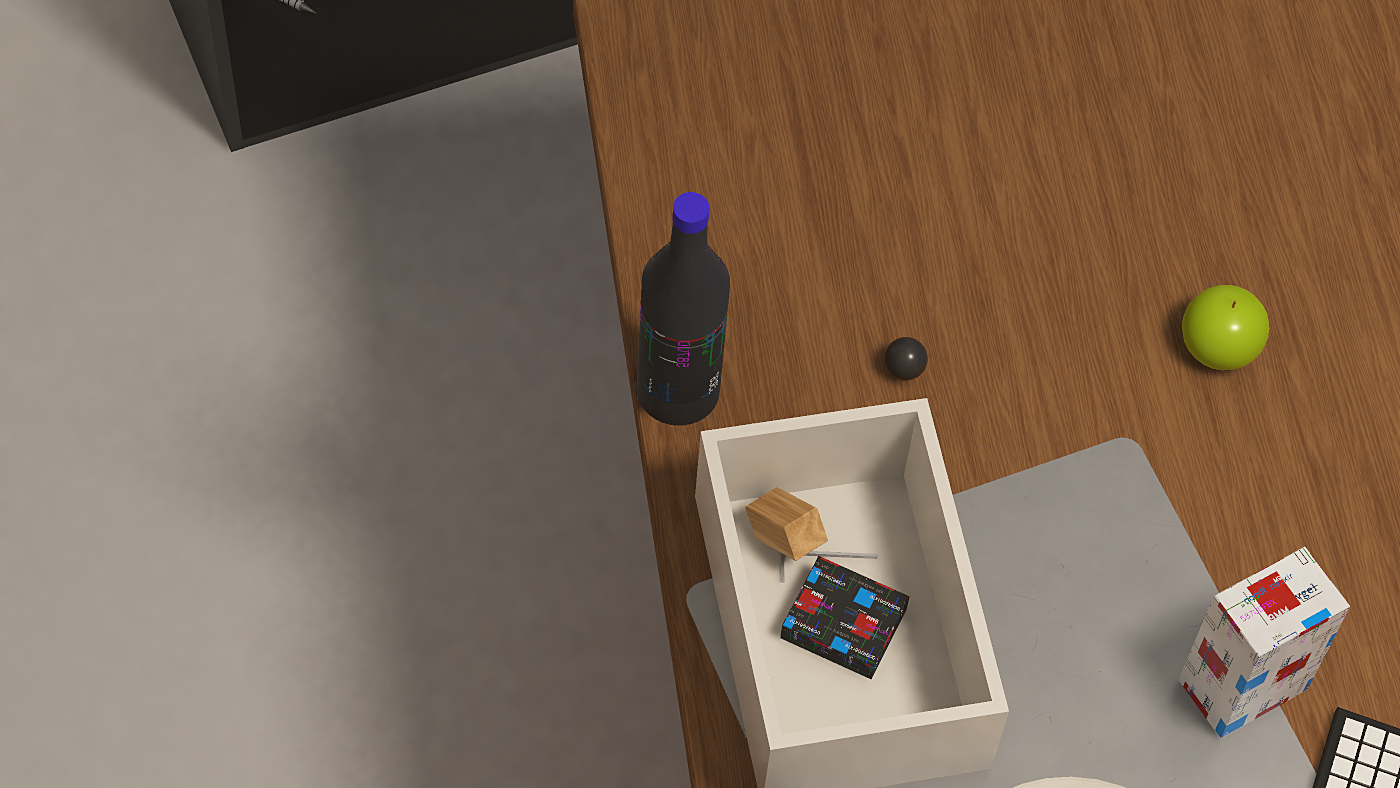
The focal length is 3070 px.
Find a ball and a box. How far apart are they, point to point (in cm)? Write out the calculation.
Ball: at (905, 358), depth ≈ 277.9 cm
Box: at (844, 617), depth ≈ 265.2 cm
Gap in the image plane ≈ 23.3 cm
Depth gap = 277.9 − 265.2 = 12.7 cm
Distance = √(gap in the image plane² + depth gap²) = √(23.3² + 12.7²) = 26.5 cm
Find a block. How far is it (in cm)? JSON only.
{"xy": [786, 523], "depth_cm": 265.3}
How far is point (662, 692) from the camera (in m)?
3.35
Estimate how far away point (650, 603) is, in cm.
340.8
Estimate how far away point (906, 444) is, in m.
2.71
